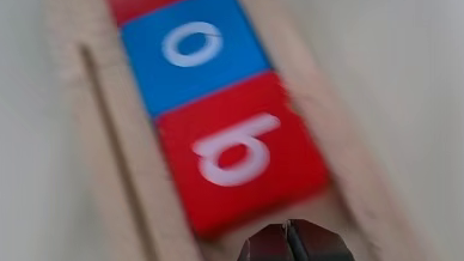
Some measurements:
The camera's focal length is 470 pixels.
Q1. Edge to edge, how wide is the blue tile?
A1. 3.3 cm.

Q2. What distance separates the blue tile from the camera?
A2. 12.3 cm.

